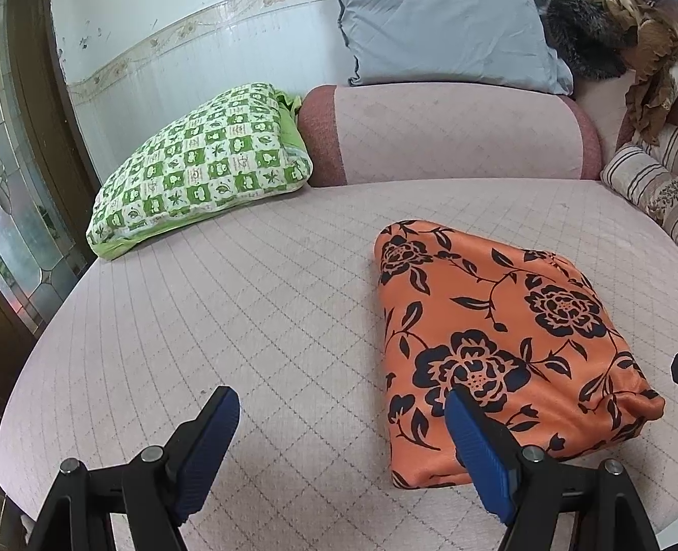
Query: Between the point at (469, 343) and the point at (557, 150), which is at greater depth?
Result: That would be the point at (557, 150).
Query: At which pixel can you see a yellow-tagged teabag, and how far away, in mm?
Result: I can't spot any yellow-tagged teabag.
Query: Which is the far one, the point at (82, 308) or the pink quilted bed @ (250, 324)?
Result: It would be the point at (82, 308).
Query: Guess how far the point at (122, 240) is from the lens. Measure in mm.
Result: It's 543 millimetres away.
